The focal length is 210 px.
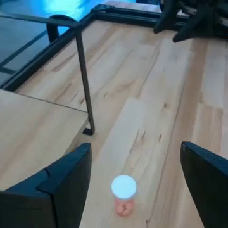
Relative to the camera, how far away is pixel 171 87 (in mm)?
426

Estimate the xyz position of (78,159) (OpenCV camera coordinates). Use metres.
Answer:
(-0.014, 0.018, 0.084)

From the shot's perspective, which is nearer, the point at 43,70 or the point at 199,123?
the point at 199,123

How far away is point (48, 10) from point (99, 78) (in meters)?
3.04

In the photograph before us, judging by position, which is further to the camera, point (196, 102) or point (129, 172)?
point (196, 102)

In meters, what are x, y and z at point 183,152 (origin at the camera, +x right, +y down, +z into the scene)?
(0.035, 0.020, 0.103)

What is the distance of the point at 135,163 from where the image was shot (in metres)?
0.30

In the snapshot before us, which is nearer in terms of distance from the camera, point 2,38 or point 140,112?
point 140,112

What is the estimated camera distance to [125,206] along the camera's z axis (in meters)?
0.23

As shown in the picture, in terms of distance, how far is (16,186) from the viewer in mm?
64

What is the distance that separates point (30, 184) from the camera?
6.3 centimetres

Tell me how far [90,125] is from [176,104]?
171 mm

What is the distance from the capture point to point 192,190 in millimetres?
91

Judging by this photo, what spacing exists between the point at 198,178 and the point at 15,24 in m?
3.16

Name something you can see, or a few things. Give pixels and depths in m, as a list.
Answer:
- bottle (123, 194): 0.210 m

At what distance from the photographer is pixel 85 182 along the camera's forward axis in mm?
92

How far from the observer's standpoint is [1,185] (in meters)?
0.24

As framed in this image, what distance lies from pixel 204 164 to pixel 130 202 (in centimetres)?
17.3
